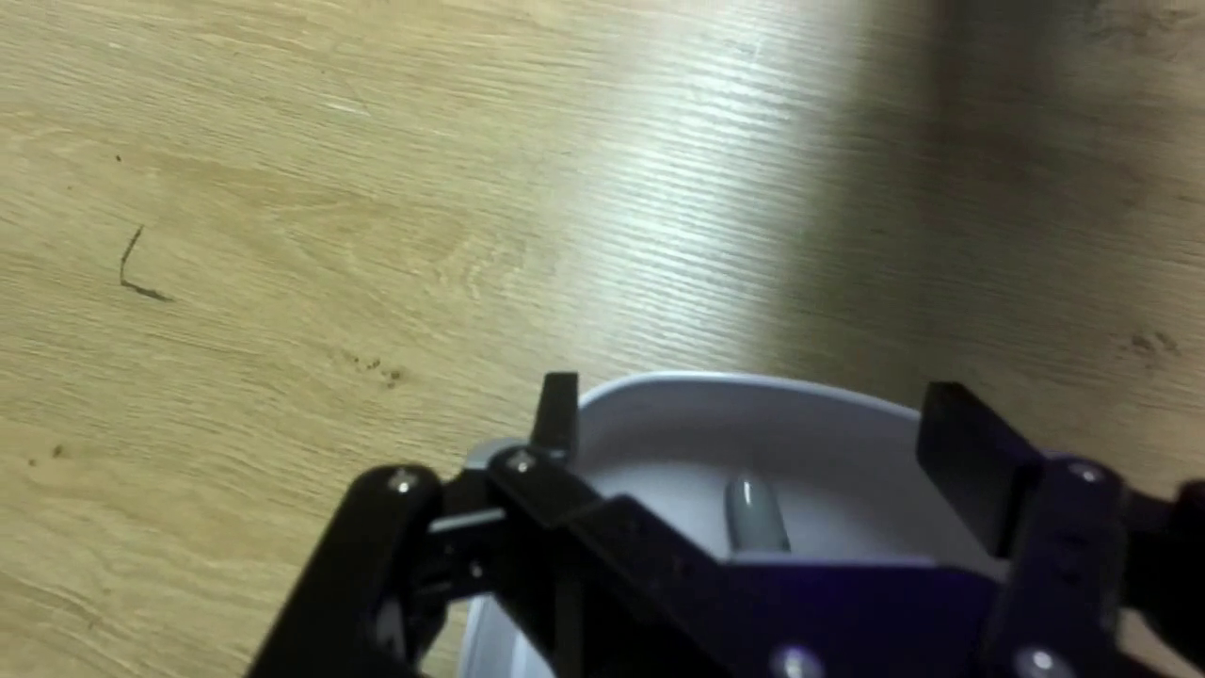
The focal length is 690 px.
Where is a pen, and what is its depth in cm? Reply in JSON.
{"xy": [755, 515], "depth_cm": 25.4}
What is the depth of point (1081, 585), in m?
0.083
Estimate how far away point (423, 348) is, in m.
0.287
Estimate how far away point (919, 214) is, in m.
0.300
